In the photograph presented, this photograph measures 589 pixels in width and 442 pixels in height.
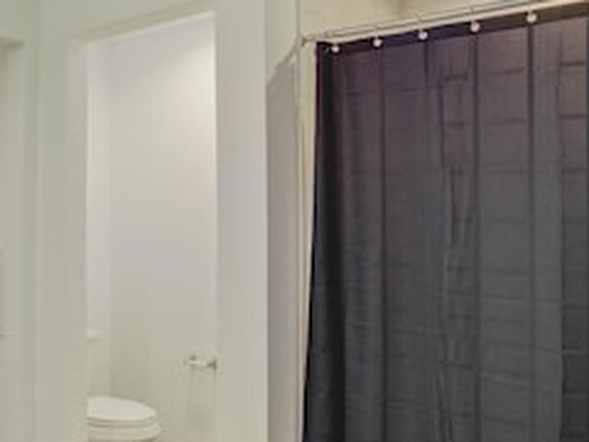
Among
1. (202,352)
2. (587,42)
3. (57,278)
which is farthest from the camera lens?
(202,352)

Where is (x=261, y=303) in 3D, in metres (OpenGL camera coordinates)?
(-0.12, -0.27, -2.12)

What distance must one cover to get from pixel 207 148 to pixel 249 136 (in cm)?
148

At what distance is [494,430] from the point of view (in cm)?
202

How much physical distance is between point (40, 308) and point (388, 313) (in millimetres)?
1392

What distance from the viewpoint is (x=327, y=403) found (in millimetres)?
2214

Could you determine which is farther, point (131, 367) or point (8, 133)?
point (131, 367)

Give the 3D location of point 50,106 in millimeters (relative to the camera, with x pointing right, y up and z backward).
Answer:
(-1018, 472, -2604)

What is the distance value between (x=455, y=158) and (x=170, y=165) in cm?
201

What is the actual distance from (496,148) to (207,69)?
198 cm

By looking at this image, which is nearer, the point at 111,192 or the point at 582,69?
the point at 582,69

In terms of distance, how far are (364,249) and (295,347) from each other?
408 millimetres

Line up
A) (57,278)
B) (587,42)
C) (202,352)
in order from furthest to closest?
(202,352)
(57,278)
(587,42)

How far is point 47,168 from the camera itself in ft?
8.52

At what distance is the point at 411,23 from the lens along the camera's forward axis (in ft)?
7.02

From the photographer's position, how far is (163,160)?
3.76 metres

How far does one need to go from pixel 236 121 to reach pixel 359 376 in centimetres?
93

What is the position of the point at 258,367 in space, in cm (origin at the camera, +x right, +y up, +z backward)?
(-13, -47, -212)

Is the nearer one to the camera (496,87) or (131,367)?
(496,87)

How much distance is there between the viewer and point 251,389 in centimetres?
213

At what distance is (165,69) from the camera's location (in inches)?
148

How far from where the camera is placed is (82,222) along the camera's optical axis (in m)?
2.60

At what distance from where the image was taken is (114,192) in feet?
13.0
